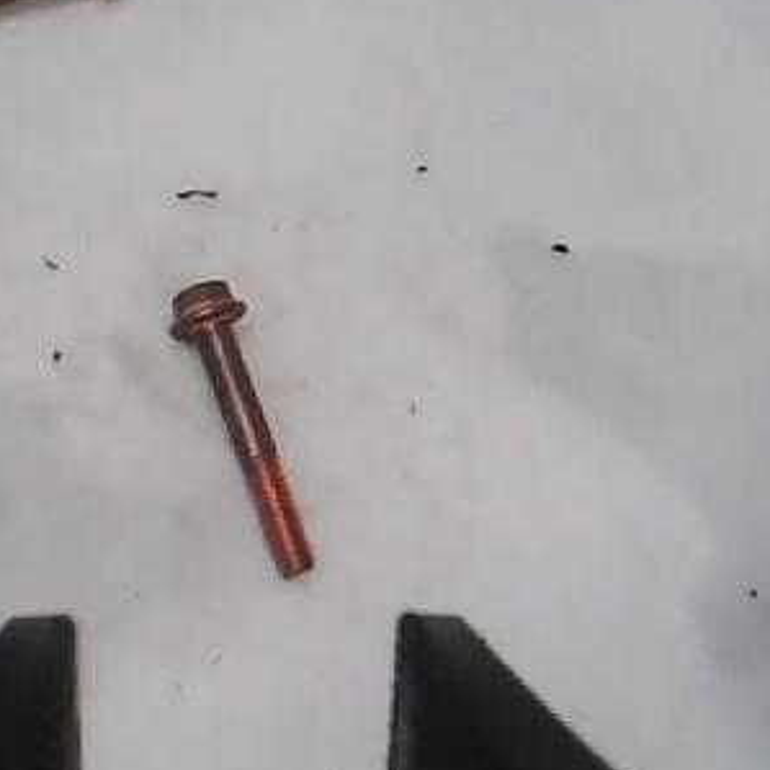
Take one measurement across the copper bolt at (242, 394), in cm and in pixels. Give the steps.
True size ~ 6.5 cm
Edge pixels: (193, 286), (308, 539)
Size in the image = sqrt((308 - 193)**2 + (539 - 286)**2) = 278 px
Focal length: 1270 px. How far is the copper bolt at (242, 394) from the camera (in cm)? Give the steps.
Depth = focal length * true size / size in the image = 1270 * 6.5 / 278 = 29.7 cm
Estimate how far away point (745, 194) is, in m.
0.385
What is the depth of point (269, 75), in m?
0.346
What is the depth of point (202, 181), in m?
0.326
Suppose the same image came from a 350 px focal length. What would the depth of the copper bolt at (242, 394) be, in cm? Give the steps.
Depth = focal length * true size / size in the image = 350 * 6.5 / 278 = 8.2 cm
